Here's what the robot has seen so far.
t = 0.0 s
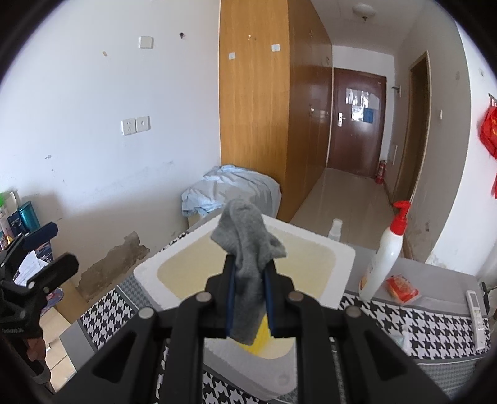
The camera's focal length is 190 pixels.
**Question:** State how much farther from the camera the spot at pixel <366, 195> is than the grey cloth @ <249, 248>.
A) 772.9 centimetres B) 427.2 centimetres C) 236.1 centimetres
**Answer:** C)

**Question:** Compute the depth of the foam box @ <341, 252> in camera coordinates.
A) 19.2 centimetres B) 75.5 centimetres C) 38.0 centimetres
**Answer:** A)

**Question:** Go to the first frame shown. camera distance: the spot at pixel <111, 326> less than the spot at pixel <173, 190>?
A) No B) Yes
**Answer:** B)

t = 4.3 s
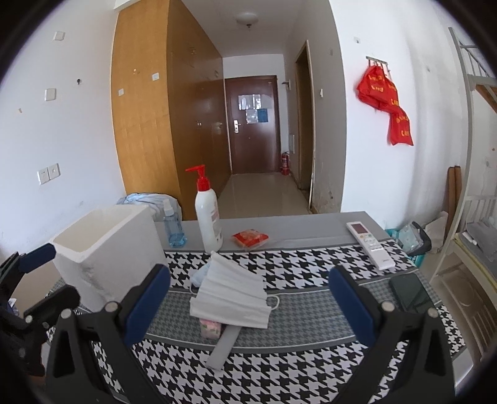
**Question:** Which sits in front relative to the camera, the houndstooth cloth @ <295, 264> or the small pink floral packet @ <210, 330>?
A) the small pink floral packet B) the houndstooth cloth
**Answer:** A)

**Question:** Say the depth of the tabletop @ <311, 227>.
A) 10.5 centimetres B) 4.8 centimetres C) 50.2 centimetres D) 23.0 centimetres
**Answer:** C)

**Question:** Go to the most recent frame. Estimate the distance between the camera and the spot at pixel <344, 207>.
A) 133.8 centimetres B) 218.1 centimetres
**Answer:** A)

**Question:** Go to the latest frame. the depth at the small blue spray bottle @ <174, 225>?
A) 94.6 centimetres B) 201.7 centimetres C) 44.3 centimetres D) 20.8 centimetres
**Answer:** C)

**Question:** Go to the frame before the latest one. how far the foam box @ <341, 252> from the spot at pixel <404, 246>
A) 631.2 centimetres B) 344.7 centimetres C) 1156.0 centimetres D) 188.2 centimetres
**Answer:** D)

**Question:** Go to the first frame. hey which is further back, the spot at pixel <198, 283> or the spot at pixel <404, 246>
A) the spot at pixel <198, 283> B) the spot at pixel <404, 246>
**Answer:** B)

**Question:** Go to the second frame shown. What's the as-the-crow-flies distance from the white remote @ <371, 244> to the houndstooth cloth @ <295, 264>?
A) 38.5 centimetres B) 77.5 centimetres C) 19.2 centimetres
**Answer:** C)

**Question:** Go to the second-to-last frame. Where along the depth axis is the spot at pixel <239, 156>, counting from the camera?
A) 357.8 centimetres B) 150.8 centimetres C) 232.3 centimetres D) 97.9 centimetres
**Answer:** B)

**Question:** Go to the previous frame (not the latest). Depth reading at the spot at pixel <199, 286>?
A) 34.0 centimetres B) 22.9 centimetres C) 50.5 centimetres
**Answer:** B)

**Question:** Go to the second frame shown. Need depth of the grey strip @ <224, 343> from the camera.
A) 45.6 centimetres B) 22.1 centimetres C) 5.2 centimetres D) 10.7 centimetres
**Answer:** B)

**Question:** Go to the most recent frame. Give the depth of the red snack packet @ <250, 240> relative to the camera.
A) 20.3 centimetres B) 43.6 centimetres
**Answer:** B)

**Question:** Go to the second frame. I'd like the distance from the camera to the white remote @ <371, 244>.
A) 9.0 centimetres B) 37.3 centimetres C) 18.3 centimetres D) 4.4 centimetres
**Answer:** B)

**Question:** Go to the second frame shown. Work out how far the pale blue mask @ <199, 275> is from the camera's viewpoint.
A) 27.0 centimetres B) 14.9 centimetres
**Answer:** A)

